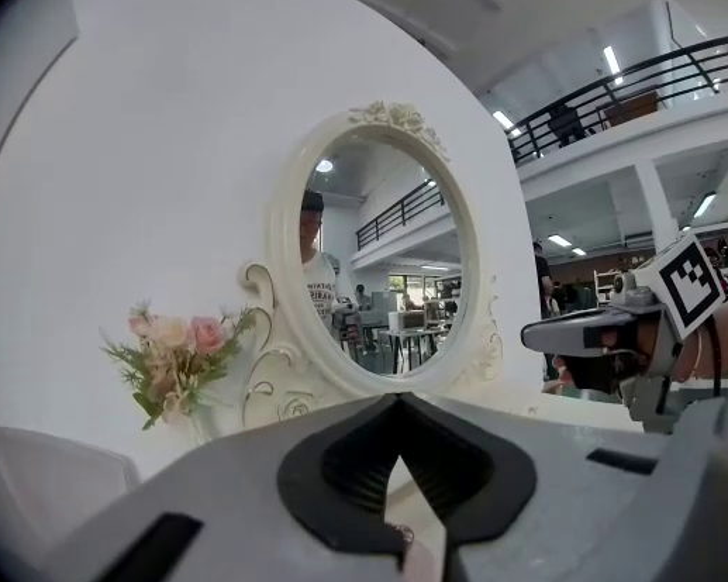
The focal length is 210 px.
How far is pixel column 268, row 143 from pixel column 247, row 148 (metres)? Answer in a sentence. From pixel column 268, row 143 to pixel column 247, row 148 it is 0.039m.
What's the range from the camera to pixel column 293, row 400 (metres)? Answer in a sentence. Pixel column 293, row 400 lies at roughly 0.306m from the camera.
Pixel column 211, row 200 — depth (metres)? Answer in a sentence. Along the camera's viewing axis, pixel column 211, row 200 is 0.296m out.
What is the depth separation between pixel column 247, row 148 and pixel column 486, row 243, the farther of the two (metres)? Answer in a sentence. Depth-wise, pixel column 486, row 243 exceeds pixel column 247, row 148 by 0.250m.
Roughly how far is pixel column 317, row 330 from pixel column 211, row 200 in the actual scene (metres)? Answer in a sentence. A string stretched from pixel column 317, row 330 to pixel column 211, row 200 would measure 0.270m.
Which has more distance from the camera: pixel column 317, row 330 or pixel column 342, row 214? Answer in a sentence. When pixel column 342, row 214 and pixel column 317, row 330 are compared by camera distance, the farther is pixel column 342, row 214.
